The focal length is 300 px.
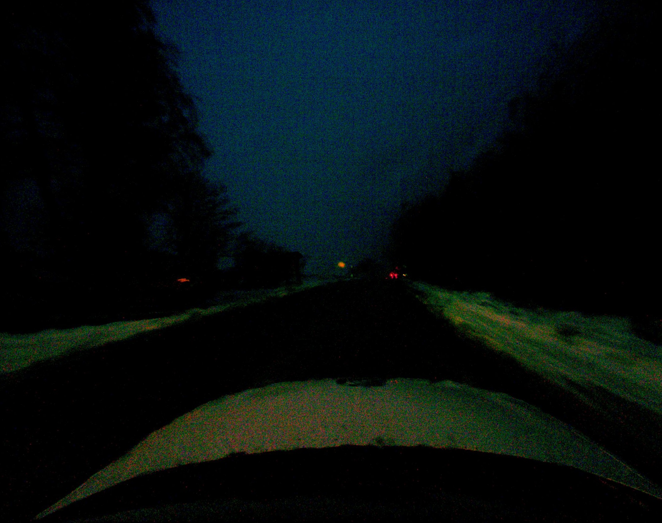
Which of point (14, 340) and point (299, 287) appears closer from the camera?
point (14, 340)

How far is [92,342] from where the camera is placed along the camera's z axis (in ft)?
21.2

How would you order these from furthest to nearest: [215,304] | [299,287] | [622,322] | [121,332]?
[299,287] > [215,304] > [121,332] > [622,322]

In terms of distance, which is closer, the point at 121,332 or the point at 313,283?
the point at 121,332

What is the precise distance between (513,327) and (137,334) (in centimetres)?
826

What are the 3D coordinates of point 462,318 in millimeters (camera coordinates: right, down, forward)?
(3267, 1398, 7078)

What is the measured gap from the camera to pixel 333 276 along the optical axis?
148ft

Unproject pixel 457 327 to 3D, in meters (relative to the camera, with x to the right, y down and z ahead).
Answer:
(2.84, 1.46, 6.38)

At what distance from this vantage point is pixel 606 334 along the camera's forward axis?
4710 millimetres

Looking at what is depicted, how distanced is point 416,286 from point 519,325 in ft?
45.6

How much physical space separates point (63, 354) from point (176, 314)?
4341mm

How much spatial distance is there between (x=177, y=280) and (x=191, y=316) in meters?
2.67

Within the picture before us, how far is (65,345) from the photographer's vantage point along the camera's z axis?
619 cm

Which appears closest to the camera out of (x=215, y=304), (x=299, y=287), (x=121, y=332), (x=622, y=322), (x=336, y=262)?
(x=622, y=322)

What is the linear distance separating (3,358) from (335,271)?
40.2 metres

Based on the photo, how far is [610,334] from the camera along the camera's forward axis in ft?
15.2

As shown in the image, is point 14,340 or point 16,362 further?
point 14,340

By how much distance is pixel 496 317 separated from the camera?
7287 millimetres

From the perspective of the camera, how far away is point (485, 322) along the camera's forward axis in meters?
6.61

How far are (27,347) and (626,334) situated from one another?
10762 mm

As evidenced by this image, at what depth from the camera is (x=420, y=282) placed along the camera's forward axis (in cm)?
2233

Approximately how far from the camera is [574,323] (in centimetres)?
561

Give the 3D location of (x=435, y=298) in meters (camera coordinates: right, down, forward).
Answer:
(4.26, 1.52, 11.72)
